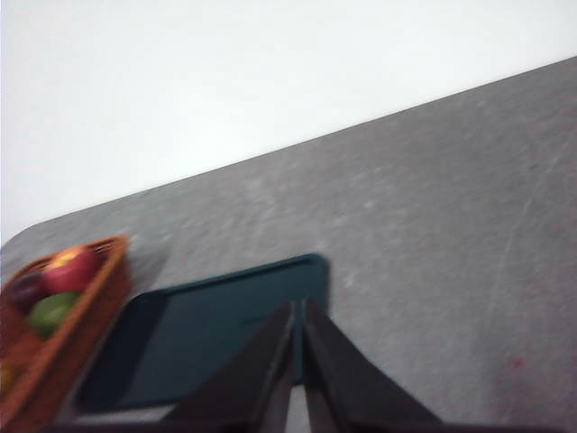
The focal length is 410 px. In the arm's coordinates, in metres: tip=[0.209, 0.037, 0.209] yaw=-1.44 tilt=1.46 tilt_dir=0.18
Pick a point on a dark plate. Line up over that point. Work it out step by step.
Dark plate: at (207, 334)
Where the gripper would land: below the image
Error right in the image ≈ -0.175 m
Error up in the image ≈ 0.221 m
Image right, in the arm's axes = (cos(yaw), sin(yaw)) = (cos(-1.44), sin(-1.44)) = (0.130, -0.991)
Image up, in the arm's axes = (-sin(yaw), cos(yaw)) = (0.991, 0.130)
Move = error right × image right + error up × image up = -0.175 × (0.130, -0.991) + 0.221 × (0.991, 0.130) = (0.196, 0.202) m
New position = tip + move = (0.209, 0.037) + (0.196, 0.202) = (0.405, 0.239) m
Distance to move = √(0.196² + 0.202²) = 0.281 m
Lined up before the move (within 0.02 m)? 0.281 ≥ 0.02, so no
